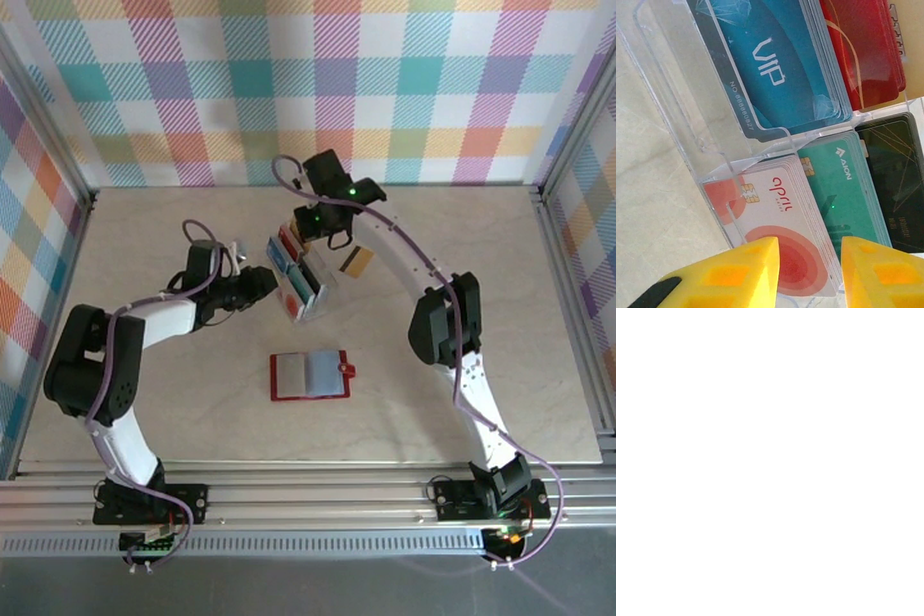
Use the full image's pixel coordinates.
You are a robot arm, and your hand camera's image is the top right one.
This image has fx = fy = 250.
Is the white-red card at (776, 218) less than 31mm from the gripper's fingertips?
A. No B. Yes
A. No

